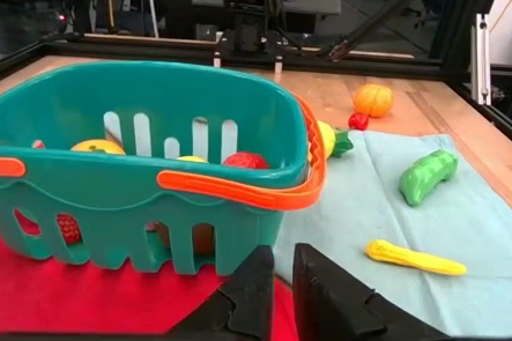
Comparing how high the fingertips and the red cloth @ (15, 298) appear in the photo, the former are higher.
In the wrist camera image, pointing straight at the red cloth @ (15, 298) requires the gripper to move down.
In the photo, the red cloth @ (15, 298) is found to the left of the gripper.
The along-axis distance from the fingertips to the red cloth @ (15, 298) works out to 4.0 in.
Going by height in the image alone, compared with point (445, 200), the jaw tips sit lower.
